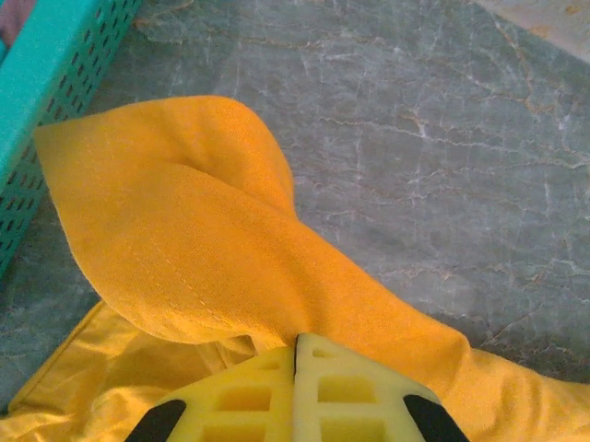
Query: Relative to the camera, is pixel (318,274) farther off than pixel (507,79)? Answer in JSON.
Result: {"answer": false}
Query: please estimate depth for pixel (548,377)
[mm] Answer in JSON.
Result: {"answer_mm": 241}
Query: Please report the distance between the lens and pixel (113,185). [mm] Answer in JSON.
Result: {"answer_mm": 141}
